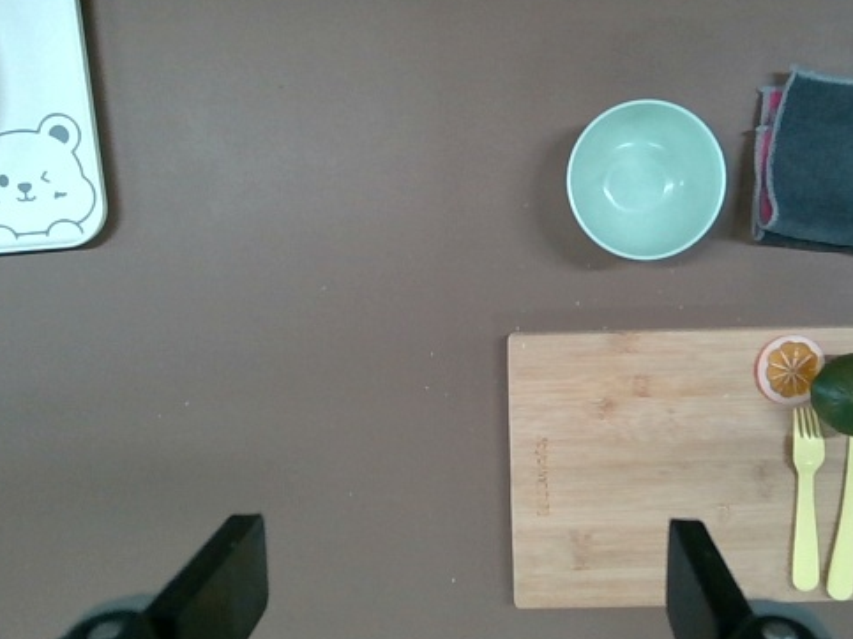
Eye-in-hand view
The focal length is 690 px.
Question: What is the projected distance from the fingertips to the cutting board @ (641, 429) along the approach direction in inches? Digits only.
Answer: 15.6

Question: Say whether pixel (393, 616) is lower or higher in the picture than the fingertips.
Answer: lower

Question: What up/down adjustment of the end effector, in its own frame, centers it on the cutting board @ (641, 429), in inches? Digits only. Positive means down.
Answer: 4.2

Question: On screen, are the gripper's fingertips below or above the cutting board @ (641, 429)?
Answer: below

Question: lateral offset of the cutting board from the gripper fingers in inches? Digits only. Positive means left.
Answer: -4.6

